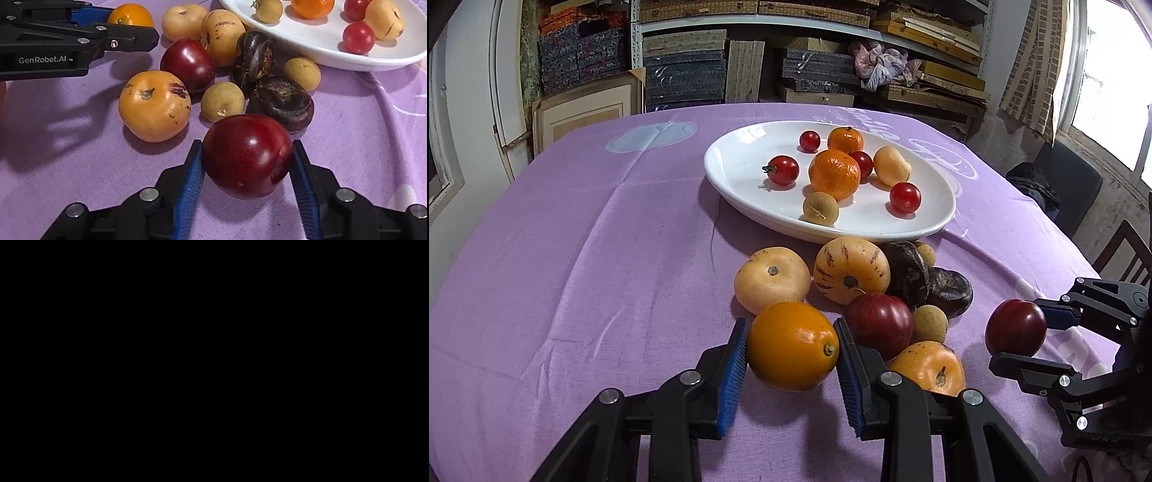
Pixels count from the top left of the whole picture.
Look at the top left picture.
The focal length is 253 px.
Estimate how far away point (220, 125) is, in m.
0.112
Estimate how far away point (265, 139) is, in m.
0.104
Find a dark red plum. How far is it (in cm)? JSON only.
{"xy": [248, 155], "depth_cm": 10.0}
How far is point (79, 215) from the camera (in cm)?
6.0
